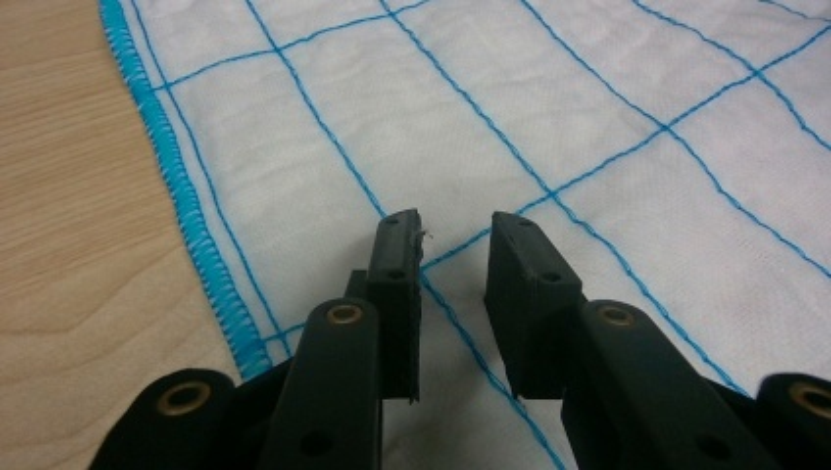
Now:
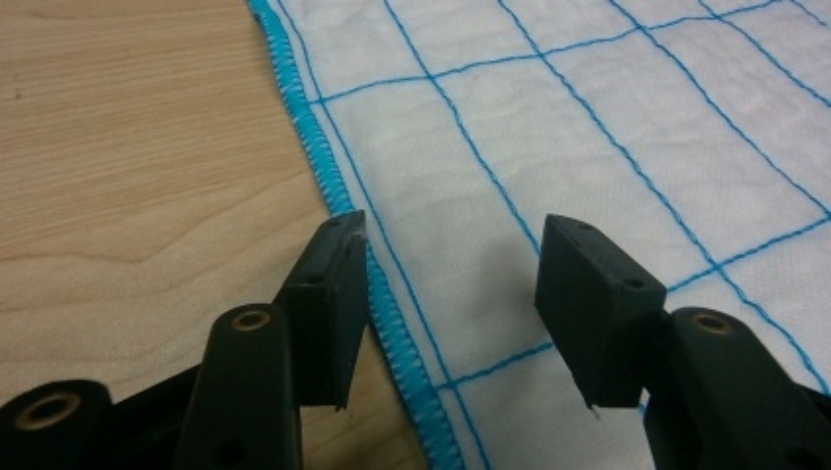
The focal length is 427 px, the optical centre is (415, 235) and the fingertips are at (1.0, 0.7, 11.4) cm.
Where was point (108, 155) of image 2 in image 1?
[26, 219]
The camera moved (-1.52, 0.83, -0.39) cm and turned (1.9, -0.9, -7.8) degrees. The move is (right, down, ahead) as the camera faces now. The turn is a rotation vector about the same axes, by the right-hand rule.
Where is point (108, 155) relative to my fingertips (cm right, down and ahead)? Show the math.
In image 1: (26, 219)
Lens distortion: small
Corrected for the turn = (26, 219) rotated by (-1.9, 0.9, 7.8) degrees = (44, 182)
Parallax in x = 44 − 108 = -64 px
Pixels from centre = 44 − 415 = -371 px
Depth = (focal length × move right − pixels from centre × move ahead) ÷ parallax = (427 × (-1.52) − (-371) × (-0.39)) ÷ (-64) = (-649.04 − 144.69) ÷ (-64) = -793.73 ÷ (-64) = 12.4 cm
Right of the camera = (x − centre x) × depth ÷ focal length = (108 − 415) × 12.4 ÷ 427 = -8.9 cm
Down from the camera = (y − centre y) × depth ÷ focal length = (155 − 235) × 12.4 ÷ 427 = -2.3 cm
Offset = (right, down, depth) − fingertips = (-8.9, -2.3, 12.4) − (1.0, 0.7, 11.4) = (-9.9, -3.0, 1.0) cm
Would closing now pinch that exact spot? no
